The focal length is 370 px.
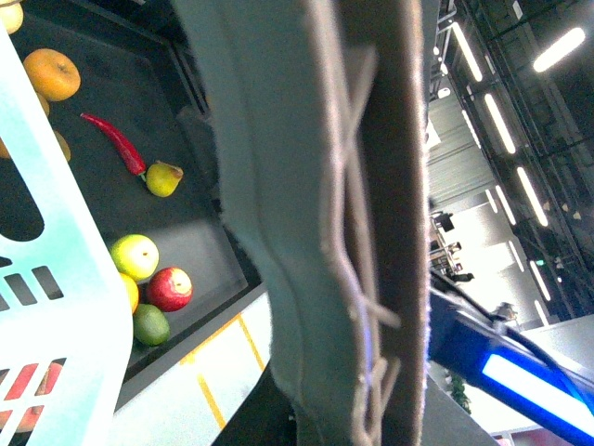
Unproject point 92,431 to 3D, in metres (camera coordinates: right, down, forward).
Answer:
(-0.107, 0.107, 0.192)

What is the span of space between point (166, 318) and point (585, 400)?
0.629 metres

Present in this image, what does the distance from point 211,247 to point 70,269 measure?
26.05 inches

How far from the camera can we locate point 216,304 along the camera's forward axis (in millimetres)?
832

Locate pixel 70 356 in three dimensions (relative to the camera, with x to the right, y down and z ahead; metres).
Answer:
(-0.142, 0.081, 0.231)

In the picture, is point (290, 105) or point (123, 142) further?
point (123, 142)

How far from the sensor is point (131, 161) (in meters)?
0.743

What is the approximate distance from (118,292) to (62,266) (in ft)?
0.120

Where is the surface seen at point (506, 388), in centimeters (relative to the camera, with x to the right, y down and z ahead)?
(16.9, 13.0, 29.5)

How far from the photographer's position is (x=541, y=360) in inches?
11.79

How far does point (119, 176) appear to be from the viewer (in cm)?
72.8

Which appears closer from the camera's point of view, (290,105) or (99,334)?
(290,105)

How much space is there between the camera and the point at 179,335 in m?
0.692

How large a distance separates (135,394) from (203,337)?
198 mm

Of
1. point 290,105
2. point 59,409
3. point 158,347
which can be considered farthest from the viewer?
point 158,347

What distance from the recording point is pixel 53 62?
605mm

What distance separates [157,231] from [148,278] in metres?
0.110

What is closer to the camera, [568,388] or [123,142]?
[568,388]

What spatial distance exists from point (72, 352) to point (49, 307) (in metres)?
0.034

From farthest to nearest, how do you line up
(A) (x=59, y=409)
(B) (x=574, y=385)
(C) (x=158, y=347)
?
(C) (x=158, y=347) > (B) (x=574, y=385) > (A) (x=59, y=409)

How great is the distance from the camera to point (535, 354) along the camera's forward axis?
0.304m

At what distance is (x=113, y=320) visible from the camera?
23.3 centimetres

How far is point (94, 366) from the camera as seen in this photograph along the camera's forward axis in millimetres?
219
